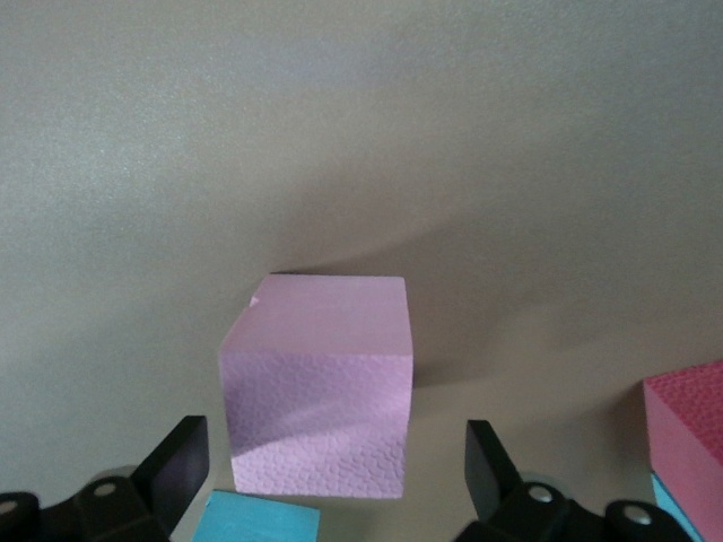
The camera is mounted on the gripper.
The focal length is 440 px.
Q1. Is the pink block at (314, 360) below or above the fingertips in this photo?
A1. above

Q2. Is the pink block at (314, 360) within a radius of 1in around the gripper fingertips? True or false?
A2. false

